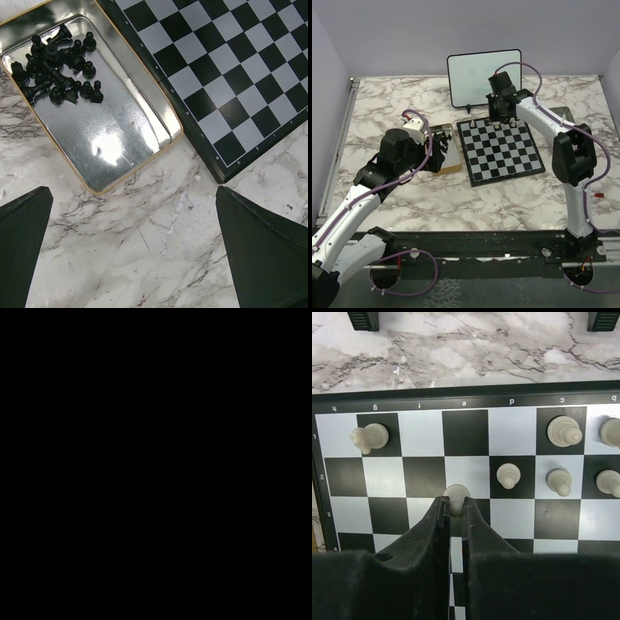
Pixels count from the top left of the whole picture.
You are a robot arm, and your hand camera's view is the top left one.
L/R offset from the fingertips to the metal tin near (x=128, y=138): Left by 0.5 in.
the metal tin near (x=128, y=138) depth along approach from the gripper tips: 5.7 in.
